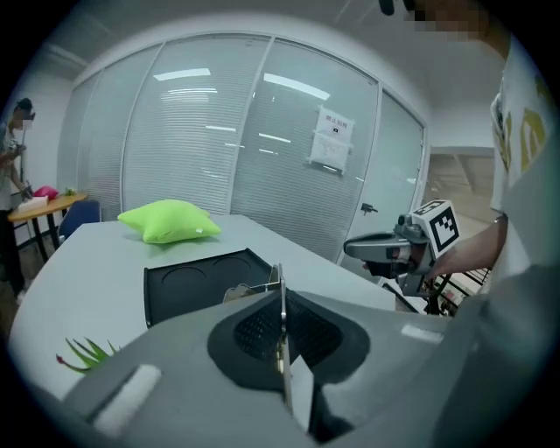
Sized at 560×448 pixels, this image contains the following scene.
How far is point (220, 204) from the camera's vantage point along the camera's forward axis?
0.93 meters

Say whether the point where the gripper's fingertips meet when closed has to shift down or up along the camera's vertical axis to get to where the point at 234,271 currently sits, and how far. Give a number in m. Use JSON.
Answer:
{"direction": "down", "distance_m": 0.045}

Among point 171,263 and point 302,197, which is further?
point 302,197

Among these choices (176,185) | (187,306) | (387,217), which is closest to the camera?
(187,306)

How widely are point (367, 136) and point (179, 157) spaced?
1.54 metres

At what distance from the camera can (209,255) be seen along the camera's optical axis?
0.40 meters

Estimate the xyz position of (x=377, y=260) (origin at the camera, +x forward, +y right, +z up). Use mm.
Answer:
(182, 156, -58)

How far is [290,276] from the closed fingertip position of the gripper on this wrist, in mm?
299

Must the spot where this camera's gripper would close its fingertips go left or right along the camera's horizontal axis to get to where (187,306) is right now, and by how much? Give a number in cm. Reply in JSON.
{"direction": "left", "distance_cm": 14.9}

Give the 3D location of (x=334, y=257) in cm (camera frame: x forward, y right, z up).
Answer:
(125.1, 53.8, -33.1)

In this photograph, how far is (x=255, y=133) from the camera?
2.679 feet

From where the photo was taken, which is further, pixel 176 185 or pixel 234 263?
pixel 176 185

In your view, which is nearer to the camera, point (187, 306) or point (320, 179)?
point (187, 306)

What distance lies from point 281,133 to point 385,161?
103.3 cm

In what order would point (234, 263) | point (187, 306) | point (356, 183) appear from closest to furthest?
1. point (187, 306)
2. point (234, 263)
3. point (356, 183)

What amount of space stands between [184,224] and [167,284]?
268mm

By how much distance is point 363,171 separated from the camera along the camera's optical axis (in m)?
1.01

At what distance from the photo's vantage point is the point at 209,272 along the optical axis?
239mm

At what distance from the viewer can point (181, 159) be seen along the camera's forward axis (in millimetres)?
781

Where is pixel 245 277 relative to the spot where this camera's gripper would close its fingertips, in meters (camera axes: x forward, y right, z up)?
(0.141, -0.080, -0.054)

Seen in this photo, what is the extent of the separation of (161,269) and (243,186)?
816mm

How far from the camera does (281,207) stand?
1.01 metres

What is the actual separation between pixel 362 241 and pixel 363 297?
9.88 inches

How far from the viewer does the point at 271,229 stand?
3.465 feet

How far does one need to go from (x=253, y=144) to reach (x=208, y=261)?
865 millimetres

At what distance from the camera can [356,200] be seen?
109.3 cm

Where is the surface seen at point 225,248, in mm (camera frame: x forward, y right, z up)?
(461, -205, -89)
